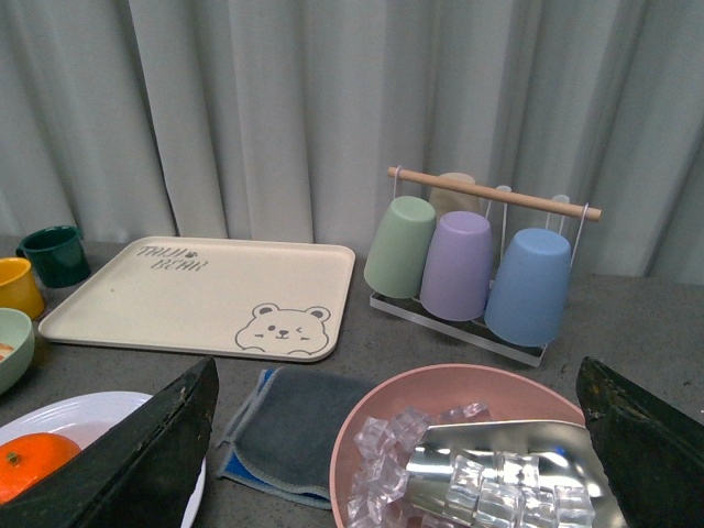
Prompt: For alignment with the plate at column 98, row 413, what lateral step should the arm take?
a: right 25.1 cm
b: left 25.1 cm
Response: b

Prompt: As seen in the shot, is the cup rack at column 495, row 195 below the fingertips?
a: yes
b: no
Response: b

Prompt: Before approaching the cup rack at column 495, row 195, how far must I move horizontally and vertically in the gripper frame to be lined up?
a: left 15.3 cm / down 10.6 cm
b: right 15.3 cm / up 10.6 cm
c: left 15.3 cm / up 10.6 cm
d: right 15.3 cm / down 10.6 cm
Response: d

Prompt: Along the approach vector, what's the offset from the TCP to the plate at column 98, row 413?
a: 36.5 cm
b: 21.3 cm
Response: b

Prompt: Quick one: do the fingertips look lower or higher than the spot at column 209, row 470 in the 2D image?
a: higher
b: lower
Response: a

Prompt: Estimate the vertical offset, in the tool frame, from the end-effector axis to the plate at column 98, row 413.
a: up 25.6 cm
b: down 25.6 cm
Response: b

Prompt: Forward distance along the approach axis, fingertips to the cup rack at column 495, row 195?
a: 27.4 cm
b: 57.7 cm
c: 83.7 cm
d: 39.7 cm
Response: d

